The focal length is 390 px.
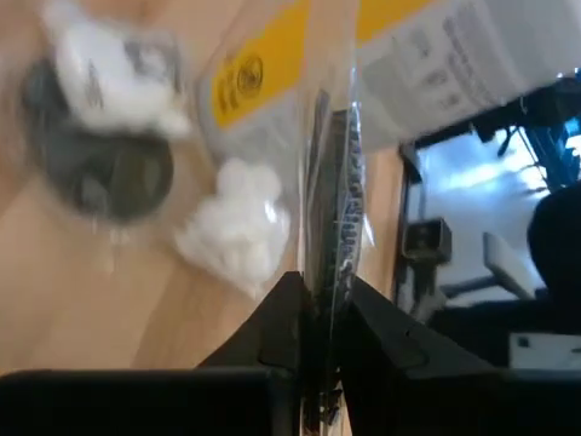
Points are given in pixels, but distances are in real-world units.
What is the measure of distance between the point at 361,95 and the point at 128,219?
14.2 cm

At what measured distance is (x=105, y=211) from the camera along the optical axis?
8.11 inches

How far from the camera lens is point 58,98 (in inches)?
7.47

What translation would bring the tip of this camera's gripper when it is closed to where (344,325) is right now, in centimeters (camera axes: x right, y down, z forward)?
(0.2, 0.3, -2.7)

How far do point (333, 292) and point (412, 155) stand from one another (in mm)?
475

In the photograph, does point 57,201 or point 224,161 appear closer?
point 57,201

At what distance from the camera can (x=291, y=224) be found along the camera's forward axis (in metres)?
0.292

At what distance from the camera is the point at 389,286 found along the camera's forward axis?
1.344ft

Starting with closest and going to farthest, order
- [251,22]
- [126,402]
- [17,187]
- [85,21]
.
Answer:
[126,402] < [17,187] < [85,21] < [251,22]

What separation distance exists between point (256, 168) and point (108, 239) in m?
0.098

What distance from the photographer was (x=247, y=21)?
0.343 metres

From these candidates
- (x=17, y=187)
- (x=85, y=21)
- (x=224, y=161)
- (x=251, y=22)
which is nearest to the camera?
(x=17, y=187)

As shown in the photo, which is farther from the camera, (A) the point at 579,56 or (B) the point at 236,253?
(B) the point at 236,253

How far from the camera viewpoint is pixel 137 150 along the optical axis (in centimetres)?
22.0

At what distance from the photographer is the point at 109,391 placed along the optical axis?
0.034 meters

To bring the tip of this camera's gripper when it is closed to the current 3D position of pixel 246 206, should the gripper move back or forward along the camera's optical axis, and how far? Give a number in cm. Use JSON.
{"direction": "forward", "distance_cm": 13.1}

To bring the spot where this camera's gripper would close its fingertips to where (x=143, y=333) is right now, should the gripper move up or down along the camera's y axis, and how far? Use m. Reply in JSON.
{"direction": "down", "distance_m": 0.043}

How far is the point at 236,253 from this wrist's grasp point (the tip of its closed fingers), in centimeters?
13.9

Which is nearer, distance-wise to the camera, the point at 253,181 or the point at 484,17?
the point at 484,17

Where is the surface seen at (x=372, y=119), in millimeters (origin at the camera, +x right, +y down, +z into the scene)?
(44, -53, 212)

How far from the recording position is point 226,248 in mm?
237

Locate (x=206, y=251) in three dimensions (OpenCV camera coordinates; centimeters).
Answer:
(-5.0, 2.0, 23.3)

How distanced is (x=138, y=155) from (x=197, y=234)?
0.056 metres

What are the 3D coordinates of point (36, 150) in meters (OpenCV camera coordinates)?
(-0.122, -0.032, 0.186)

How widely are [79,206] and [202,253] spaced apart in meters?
0.071

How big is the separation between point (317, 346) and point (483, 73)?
0.506ft

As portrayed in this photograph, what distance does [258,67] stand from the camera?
235 millimetres
